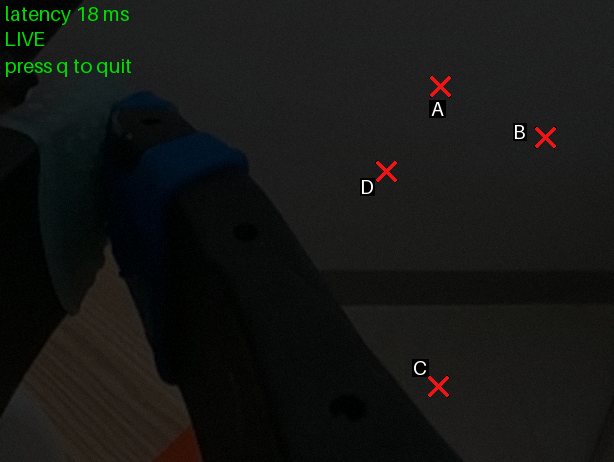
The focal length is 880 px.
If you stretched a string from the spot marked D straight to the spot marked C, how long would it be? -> Approximately 0.37 metres
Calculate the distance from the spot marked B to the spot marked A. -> Approximately 0.19 metres
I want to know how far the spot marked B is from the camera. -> Approximately 1.30 metres
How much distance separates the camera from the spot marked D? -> Approximately 1.31 metres
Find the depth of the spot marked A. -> Approximately 1.21 metres
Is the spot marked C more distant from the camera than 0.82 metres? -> Yes
